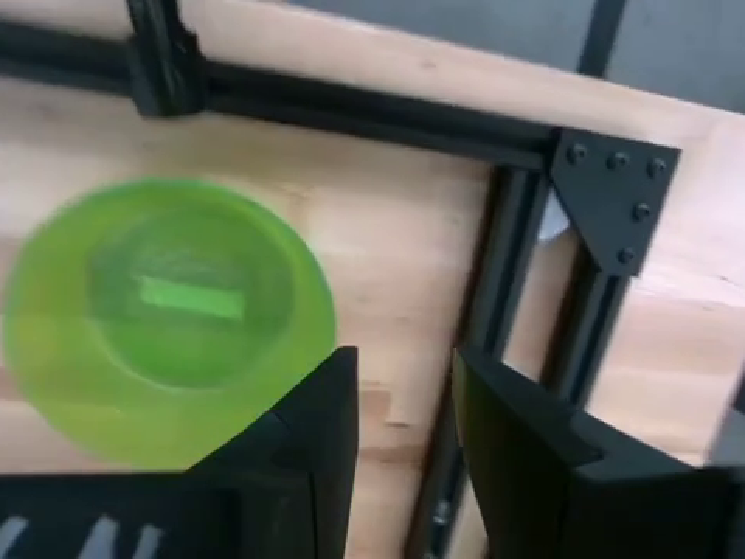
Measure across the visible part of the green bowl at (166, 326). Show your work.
Physical size ≈ 14.2 cm
Opposite edges: (41, 412), (276, 216)
Size in pixels = √((276 - 41)² + (412 - 216)²) = 306 px
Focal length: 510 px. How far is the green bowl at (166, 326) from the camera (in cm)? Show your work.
Depth = focal length × physical size / size in pixels = 510 × 14.2 / 306 = 23.7 cm
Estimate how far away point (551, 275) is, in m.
0.261
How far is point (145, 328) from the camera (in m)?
0.232
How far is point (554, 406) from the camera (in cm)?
7.5
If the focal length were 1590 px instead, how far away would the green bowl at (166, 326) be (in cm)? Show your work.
Depth = focal length × physical size / size in pixels = 1590 × 14.2 / 306 = 73.8 cm
